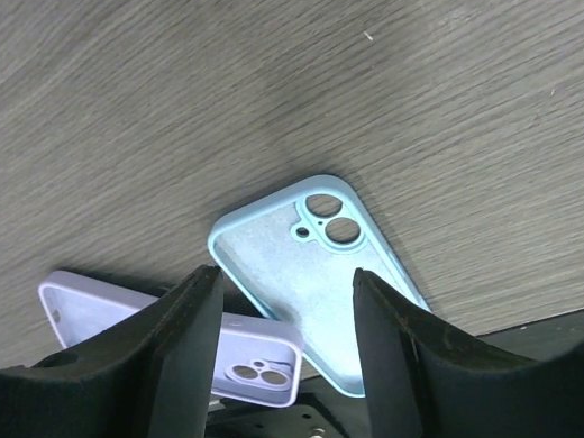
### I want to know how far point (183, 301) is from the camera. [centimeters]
approximately 10.6cm

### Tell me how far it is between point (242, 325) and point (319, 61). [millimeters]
approximately 138mm

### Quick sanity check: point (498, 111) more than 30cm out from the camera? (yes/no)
no

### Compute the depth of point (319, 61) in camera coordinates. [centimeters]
approximately 15.9cm

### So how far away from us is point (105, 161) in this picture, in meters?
approximately 0.198m

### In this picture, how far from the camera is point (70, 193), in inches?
approximately 8.4in

